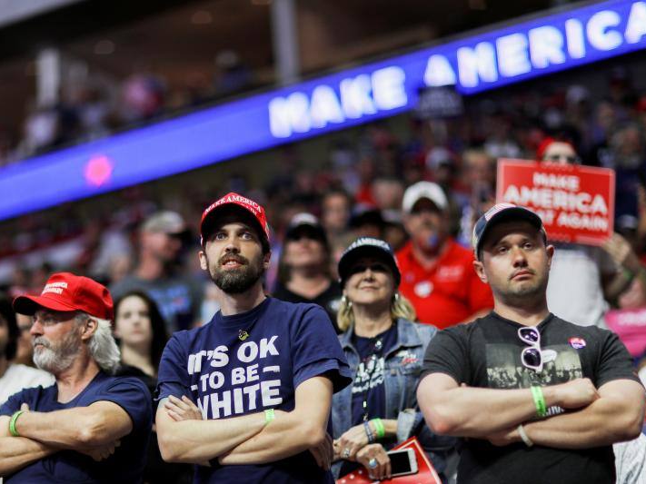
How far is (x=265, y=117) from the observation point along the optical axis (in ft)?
80.2

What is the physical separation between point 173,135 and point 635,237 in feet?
45.5

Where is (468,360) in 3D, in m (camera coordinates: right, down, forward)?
(0.49, 0.40, 6.65)

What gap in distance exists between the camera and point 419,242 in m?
11.4

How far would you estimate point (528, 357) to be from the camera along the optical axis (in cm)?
656

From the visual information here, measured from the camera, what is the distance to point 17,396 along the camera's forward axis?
8.07 m

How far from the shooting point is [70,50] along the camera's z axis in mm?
33114

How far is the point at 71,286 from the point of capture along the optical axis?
27.1 feet

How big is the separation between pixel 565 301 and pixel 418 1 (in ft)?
67.1

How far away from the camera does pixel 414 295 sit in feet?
35.7

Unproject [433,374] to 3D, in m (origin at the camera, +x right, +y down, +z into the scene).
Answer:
(0.37, 0.44, 6.52)

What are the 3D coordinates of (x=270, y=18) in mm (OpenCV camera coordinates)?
(-938, -3980, 34748)

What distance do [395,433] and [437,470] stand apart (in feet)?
0.92

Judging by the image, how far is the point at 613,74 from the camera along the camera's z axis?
1890 centimetres

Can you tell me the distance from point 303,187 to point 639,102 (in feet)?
18.1

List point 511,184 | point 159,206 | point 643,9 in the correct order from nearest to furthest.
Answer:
point 511,184
point 643,9
point 159,206

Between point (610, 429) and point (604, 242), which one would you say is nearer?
point (610, 429)

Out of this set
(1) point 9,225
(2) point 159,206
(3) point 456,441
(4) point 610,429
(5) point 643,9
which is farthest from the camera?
(1) point 9,225

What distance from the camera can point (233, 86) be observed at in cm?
2658

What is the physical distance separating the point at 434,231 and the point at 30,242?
19624 millimetres

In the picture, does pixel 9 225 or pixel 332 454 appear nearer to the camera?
pixel 332 454

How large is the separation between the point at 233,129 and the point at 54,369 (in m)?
17.3

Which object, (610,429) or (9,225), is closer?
(610,429)
